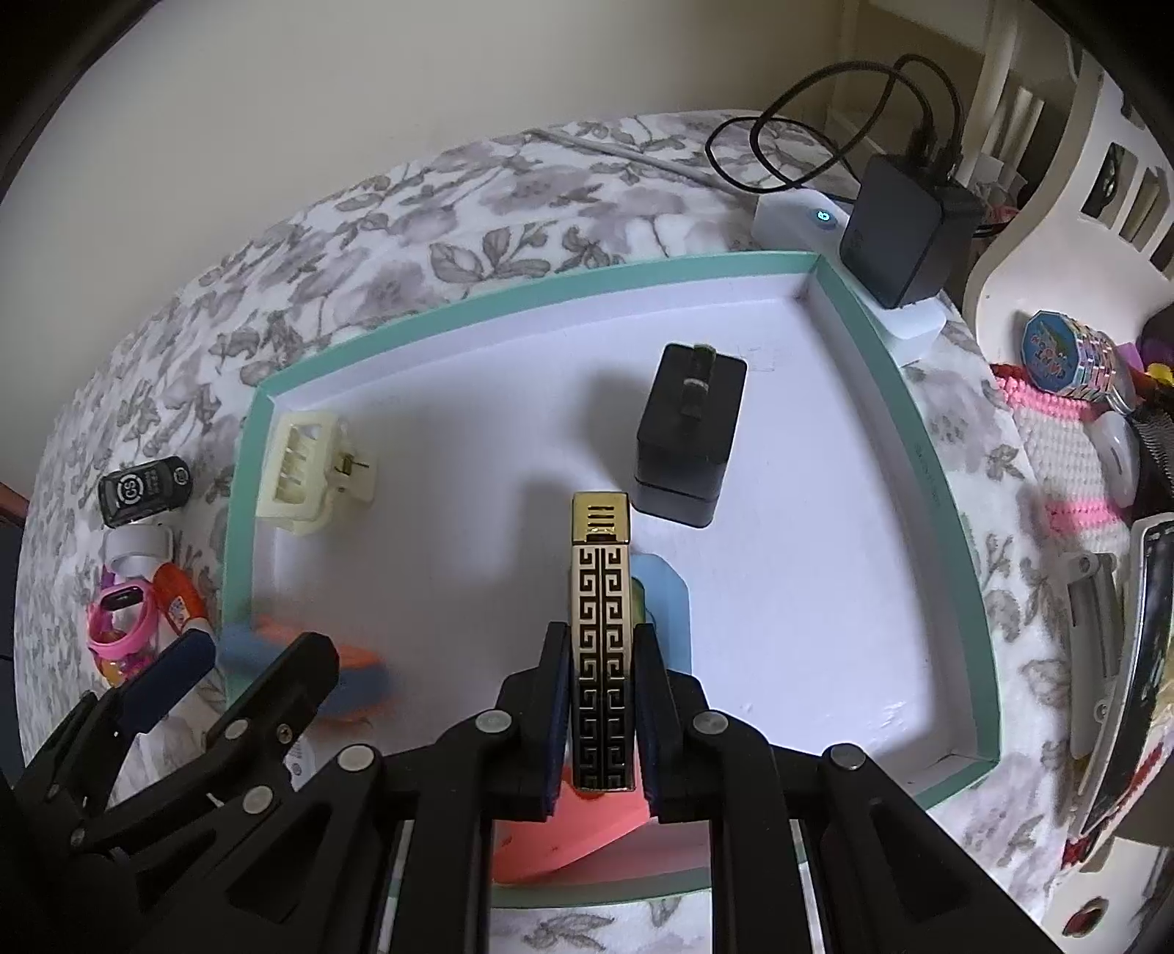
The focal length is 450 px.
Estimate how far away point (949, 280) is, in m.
0.20
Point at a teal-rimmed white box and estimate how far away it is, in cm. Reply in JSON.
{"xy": [969, 590], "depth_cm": 12.1}
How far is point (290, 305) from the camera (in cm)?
24.6
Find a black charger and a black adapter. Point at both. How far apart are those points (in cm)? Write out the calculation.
Black charger: pixel (687, 441), depth ≈ 12.1 cm
Black adapter: pixel (892, 228), depth ≈ 12.6 cm
Offset across the image ≈ 13.7 cm
Depth offset = 12.6 − 12.1 = 0.5 cm
Straight-line distance = √(offset across the image² + depth offset²) = √(13.7² + 0.5²) = 13.7 cm
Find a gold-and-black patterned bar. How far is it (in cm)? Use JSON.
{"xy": [600, 624], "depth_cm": 11.1}
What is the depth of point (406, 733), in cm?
15.1
